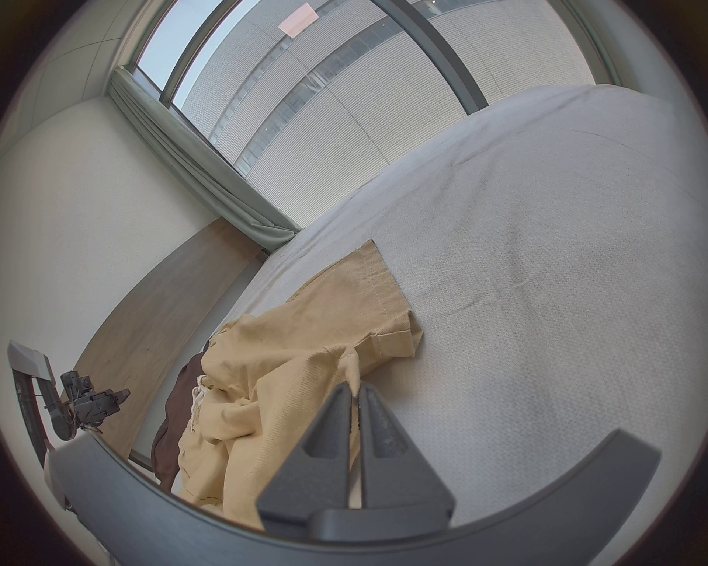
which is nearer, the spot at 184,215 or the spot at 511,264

The spot at 511,264

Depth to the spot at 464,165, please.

271 mm

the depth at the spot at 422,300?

148 mm

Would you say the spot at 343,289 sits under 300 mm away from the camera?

Yes

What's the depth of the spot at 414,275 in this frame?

175 mm

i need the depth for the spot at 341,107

785 mm

